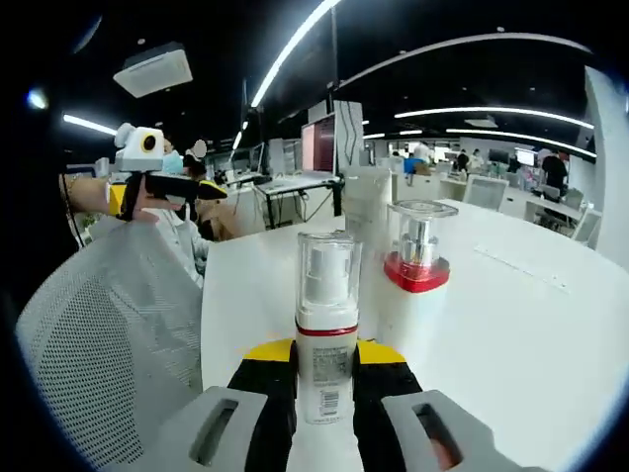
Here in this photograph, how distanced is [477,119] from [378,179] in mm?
6766

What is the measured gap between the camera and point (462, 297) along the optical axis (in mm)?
256

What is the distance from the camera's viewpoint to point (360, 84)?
3483 millimetres

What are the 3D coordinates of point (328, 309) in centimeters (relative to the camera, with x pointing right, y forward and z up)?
(0.6, 8.0, -2.9)

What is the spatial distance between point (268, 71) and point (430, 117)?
15.161 feet

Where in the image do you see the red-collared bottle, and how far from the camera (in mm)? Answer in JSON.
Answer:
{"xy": [417, 265], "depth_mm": 112}

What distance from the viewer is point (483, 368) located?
0.134 m

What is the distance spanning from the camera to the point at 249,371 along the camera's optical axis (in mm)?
69

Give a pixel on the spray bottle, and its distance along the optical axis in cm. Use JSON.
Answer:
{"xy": [325, 325], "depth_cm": 8.1}

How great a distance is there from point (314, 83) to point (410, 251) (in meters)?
0.704

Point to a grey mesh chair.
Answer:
(96,334)

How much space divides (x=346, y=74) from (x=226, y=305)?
4.406 metres

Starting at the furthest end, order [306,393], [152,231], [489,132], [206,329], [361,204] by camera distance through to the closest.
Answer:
[489,132], [152,231], [206,329], [361,204], [306,393]

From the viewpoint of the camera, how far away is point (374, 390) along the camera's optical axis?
5.9 centimetres

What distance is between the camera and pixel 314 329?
0.081 meters

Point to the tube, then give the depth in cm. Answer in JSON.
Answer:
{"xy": [368, 201], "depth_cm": 14.1}

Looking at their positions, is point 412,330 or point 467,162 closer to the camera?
point 412,330

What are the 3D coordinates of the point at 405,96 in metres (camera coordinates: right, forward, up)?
(2.044, 3.703, 3.269)

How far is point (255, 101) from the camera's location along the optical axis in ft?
12.412

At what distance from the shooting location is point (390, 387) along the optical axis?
0.059m

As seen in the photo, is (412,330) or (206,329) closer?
(412,330)
